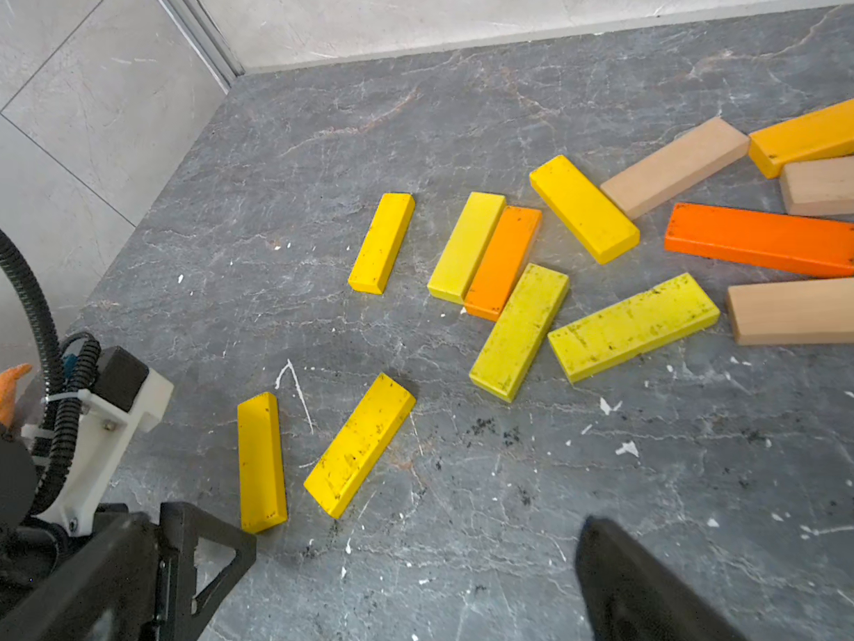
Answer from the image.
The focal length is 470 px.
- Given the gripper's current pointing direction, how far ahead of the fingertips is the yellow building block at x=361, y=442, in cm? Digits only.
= 17.2
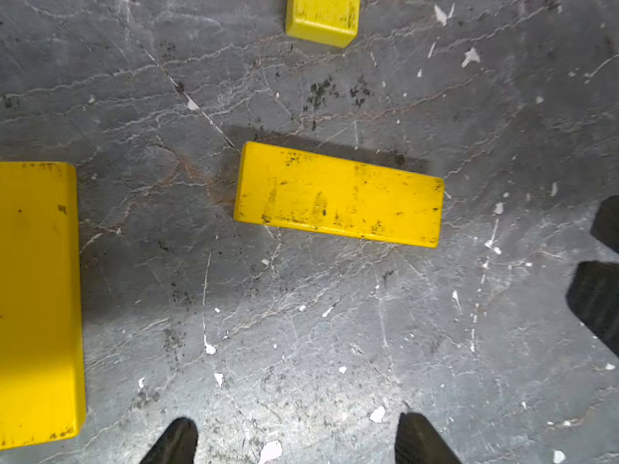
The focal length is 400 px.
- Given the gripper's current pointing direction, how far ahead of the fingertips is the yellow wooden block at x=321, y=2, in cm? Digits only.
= 12.2
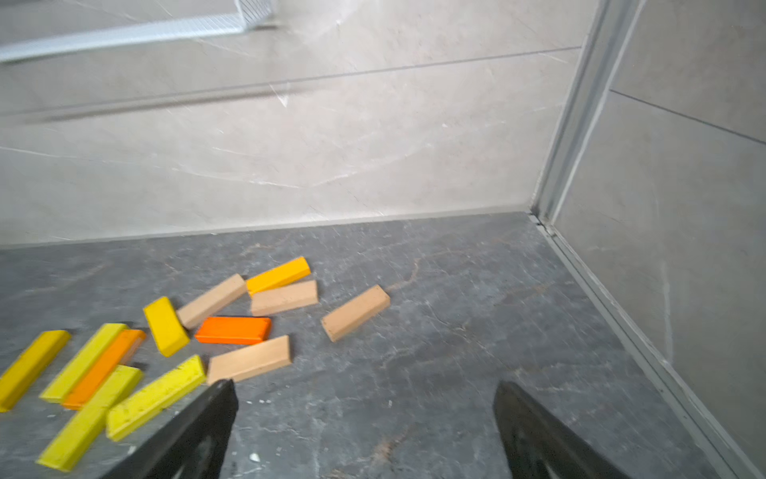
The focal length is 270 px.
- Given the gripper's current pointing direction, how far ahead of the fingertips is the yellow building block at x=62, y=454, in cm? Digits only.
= 7.9
